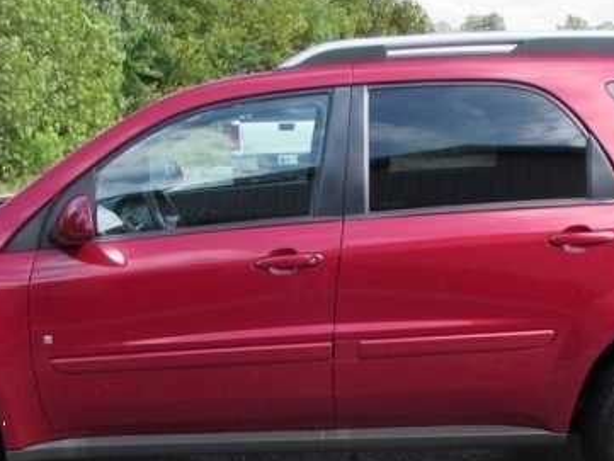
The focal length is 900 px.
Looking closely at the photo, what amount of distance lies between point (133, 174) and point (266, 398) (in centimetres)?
100

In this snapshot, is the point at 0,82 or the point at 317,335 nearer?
the point at 317,335

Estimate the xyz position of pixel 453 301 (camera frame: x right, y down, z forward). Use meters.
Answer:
(0.54, 0.27, 3.32)

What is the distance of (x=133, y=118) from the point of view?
358 centimetres

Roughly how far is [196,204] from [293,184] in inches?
15.4

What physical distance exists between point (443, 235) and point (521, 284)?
34 cm

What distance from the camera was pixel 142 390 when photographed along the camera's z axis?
3390mm

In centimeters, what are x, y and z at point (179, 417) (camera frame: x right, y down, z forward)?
(-49, 72, 343)

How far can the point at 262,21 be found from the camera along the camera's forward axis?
3955 centimetres

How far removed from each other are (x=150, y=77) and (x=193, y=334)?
35385 mm

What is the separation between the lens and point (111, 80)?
2058cm

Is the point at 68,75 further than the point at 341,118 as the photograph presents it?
Yes

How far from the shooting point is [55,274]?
335cm

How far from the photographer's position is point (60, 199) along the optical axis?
3443 mm

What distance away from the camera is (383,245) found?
3327 mm

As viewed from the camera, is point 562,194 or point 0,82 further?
point 0,82

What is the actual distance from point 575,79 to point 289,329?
57.2 inches

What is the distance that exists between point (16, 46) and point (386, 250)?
15.3 meters

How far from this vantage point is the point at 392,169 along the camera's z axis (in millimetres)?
3449

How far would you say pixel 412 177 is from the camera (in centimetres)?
344

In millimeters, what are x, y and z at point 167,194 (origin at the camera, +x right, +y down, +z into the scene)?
(-542, -133, 3569)
